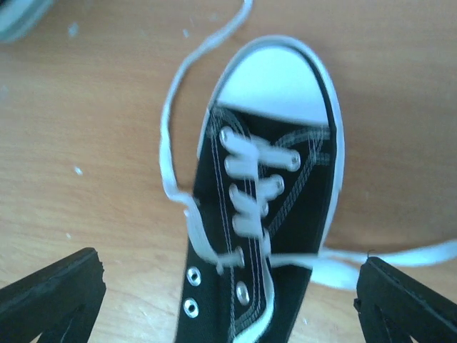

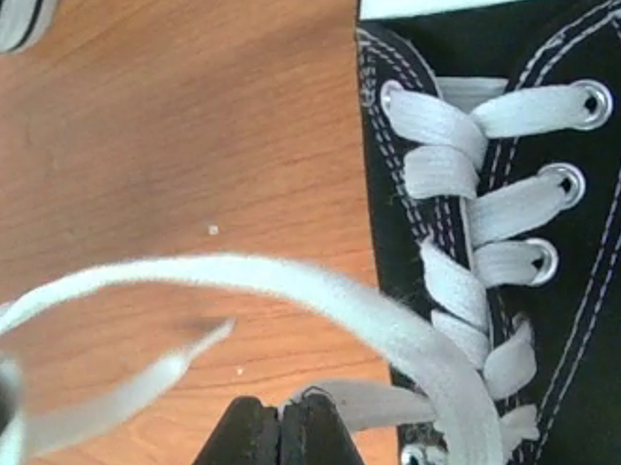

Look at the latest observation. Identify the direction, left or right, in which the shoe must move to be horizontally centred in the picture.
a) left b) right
a) left
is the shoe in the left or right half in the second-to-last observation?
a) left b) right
a) left
